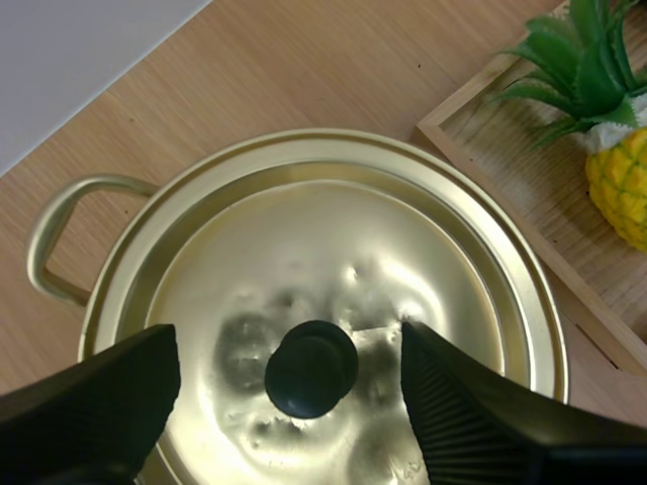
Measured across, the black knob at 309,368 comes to 2.3 cm.
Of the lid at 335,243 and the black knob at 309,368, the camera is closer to the black knob.
